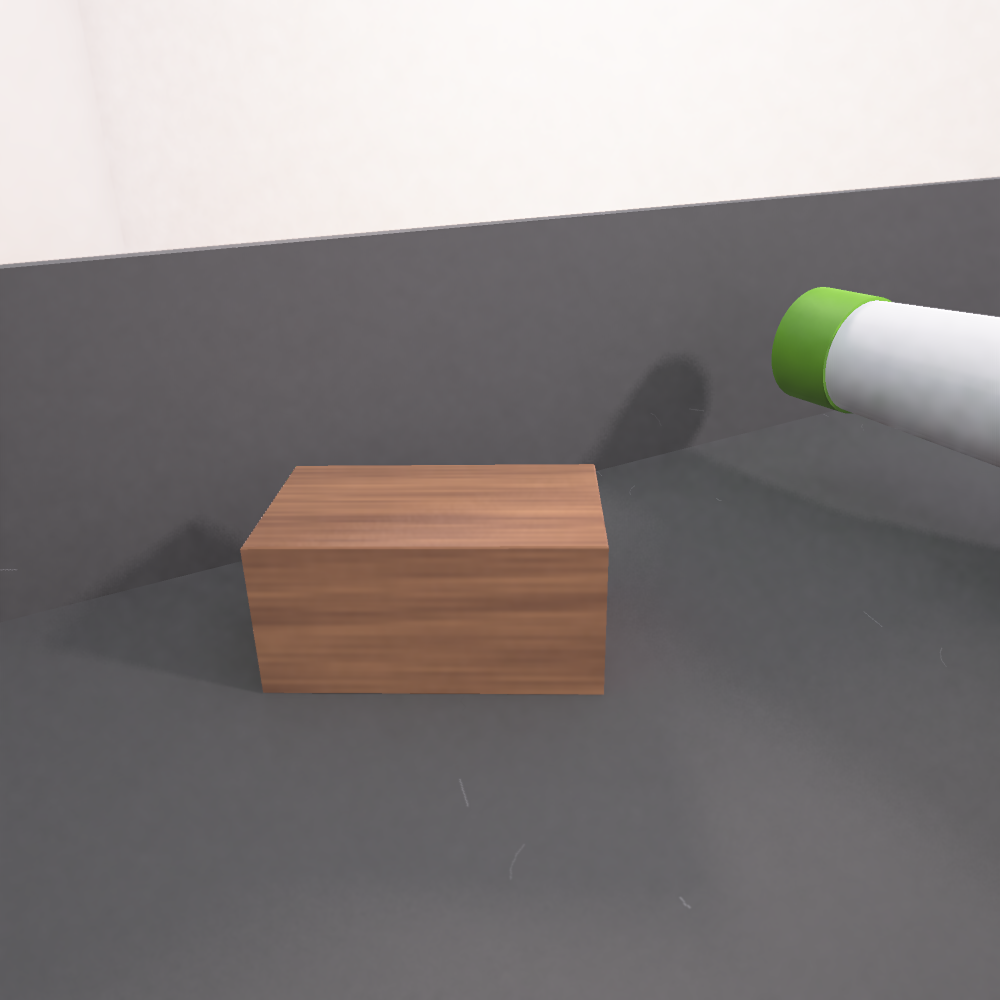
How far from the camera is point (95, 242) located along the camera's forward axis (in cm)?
371.2

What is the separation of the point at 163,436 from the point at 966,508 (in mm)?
199

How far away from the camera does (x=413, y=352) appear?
212 mm

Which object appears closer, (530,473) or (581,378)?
(530,473)

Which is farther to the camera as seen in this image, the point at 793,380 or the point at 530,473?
the point at 793,380

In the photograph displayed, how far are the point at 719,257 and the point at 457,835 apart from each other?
0.185 meters

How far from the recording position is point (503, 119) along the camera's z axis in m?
2.835

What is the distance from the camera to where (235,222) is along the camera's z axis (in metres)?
3.505

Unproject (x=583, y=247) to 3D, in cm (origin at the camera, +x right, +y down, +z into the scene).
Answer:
(2.2, -6.6, 22.6)

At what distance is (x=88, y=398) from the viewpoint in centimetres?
17.8

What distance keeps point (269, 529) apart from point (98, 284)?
0.211 feet

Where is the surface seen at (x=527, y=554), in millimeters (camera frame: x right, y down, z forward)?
(5, 9, 146)

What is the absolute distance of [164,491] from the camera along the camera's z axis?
0.631ft

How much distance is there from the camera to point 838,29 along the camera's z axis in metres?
2.320

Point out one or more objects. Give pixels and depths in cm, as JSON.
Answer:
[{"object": "block", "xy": [431, 580], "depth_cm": 14.8}]

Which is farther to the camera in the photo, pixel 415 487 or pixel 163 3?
pixel 163 3

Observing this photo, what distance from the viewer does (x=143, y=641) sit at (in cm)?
17.6

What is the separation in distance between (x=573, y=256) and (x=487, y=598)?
0.369 ft
